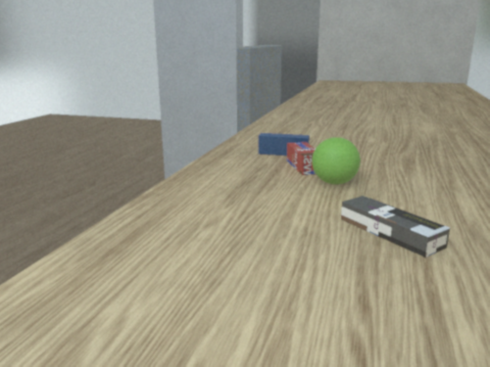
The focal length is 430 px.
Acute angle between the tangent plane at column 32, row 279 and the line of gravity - 90°
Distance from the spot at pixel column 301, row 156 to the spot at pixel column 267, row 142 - 10.6 centimetres
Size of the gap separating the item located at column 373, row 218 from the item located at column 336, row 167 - 6.7 centimetres
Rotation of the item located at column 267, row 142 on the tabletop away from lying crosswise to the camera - 14°
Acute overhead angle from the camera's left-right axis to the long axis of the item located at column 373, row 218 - 56°
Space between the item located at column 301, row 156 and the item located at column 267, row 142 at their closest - 1.7 centimetres
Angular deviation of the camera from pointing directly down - 71°
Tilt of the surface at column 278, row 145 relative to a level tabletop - 90°
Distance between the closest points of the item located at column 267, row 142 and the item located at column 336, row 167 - 9.2 centimetres
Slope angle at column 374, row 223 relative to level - 90°
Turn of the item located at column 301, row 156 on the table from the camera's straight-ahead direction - 11°
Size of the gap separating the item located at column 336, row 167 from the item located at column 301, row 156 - 0.9 centimetres
